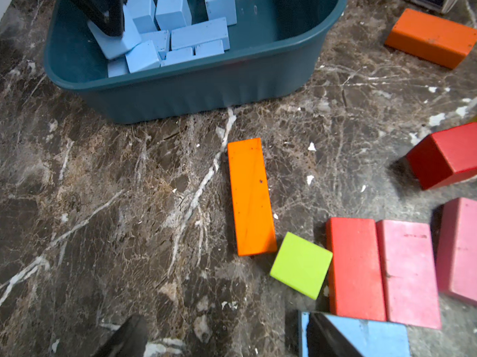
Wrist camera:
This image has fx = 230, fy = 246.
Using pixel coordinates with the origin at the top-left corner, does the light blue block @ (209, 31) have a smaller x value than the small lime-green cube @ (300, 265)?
Yes
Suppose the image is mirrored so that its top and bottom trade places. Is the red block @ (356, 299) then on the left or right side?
Right
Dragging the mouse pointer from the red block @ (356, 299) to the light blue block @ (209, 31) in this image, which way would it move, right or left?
Left
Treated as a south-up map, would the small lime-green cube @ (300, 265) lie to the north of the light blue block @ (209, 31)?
Yes
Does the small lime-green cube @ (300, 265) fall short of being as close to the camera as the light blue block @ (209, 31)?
No
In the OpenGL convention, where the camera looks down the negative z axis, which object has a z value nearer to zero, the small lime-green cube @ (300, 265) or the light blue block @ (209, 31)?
The small lime-green cube
